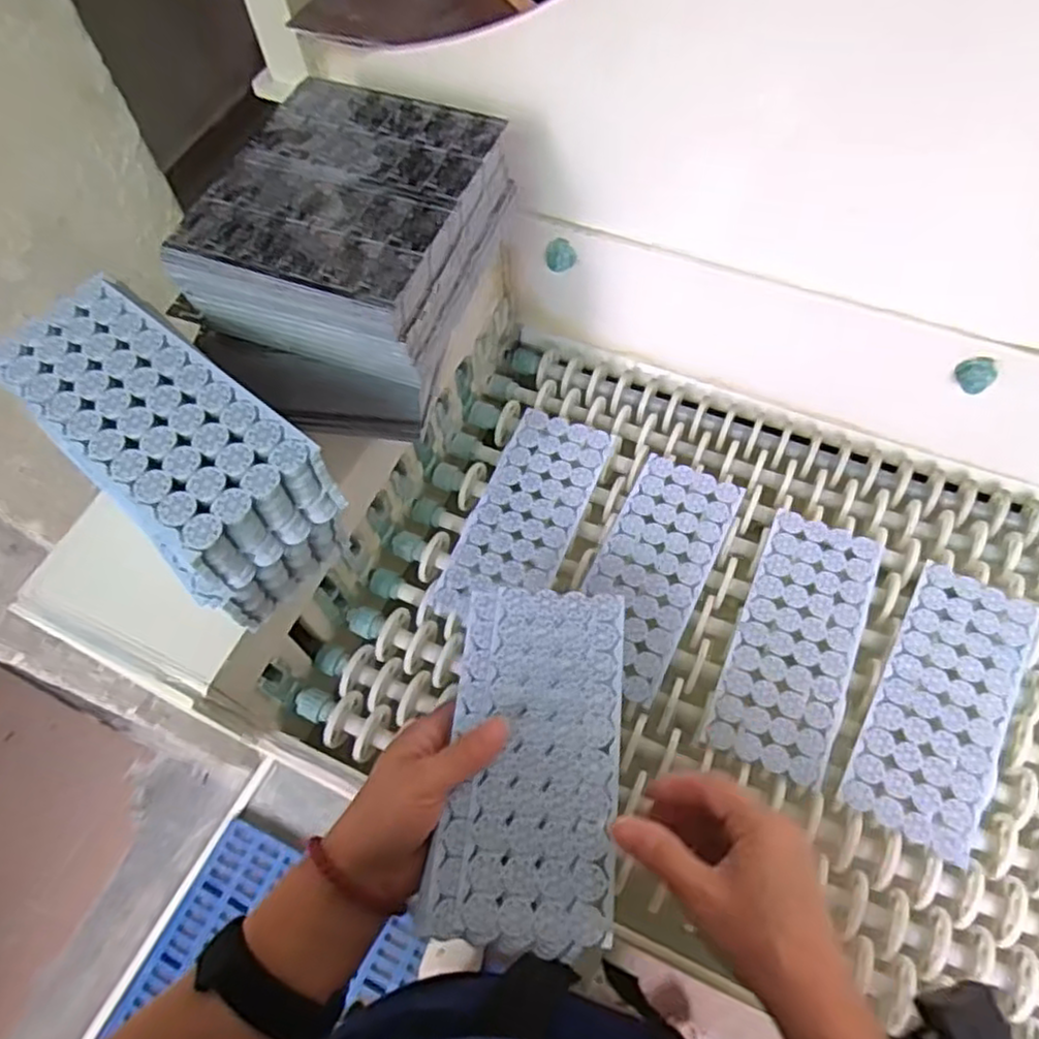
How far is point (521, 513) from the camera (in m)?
0.594
